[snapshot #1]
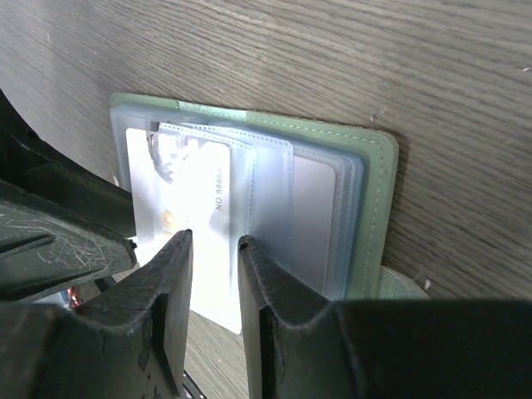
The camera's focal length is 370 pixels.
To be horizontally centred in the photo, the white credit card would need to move right.
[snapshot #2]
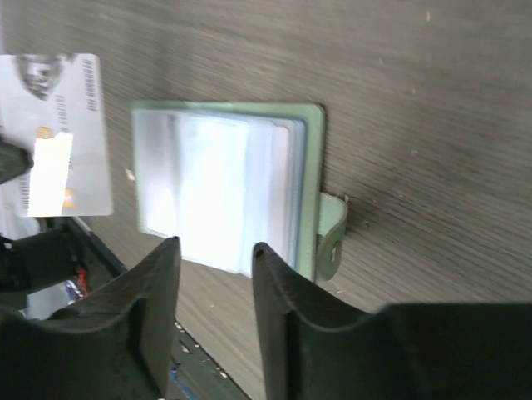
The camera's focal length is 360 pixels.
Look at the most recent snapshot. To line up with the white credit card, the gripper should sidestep left.
